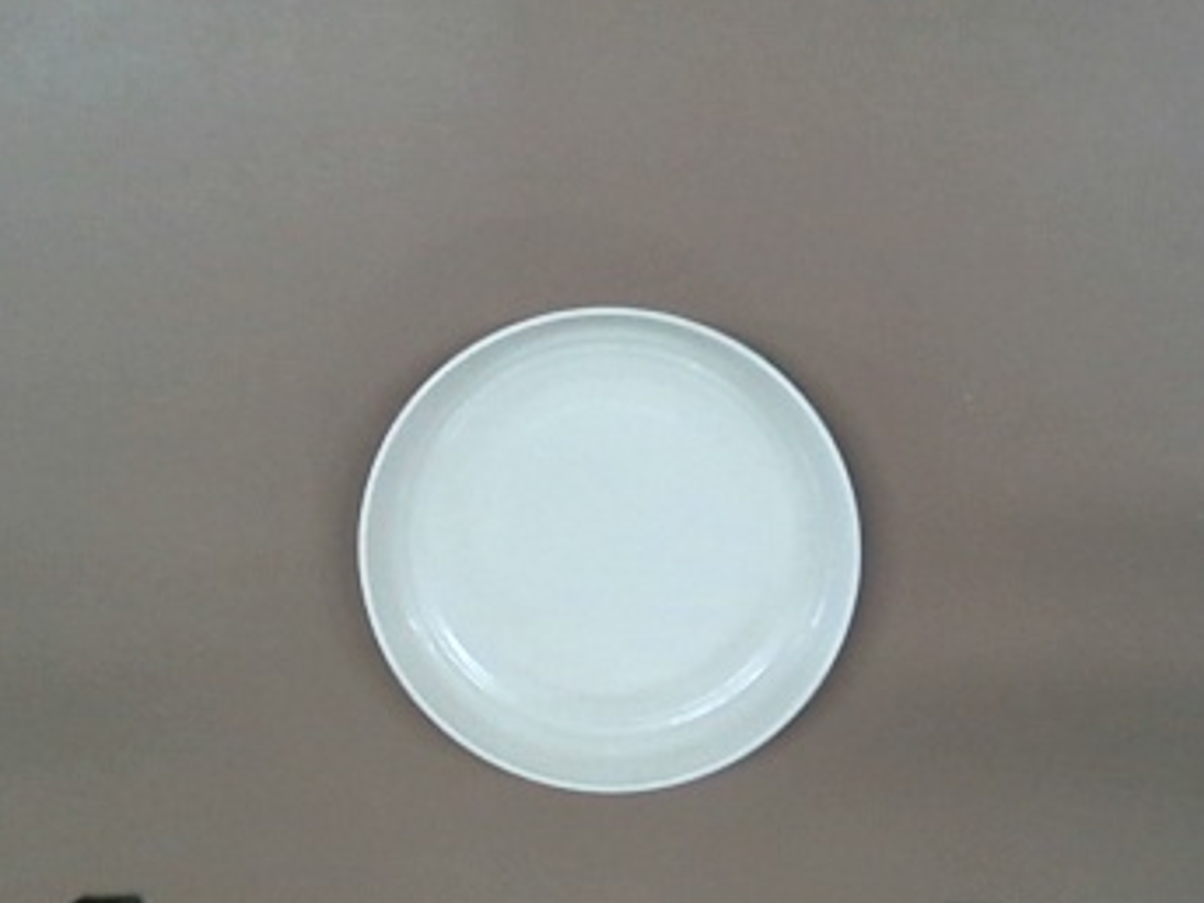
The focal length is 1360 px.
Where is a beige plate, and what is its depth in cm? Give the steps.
Pixel: (610, 554)
Opposite edges: (358, 551), (862, 551)
Size in pixels = 862 − 358 = 504 px
Actual size ≈ 20.0 cm
Distance from the camera = focal length × actual size ÷ size in pixels = 1360 × 20.0 ÷ 504 = 54.0 cm
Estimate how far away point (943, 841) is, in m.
0.577
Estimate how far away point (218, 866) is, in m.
0.591
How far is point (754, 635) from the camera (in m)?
0.556
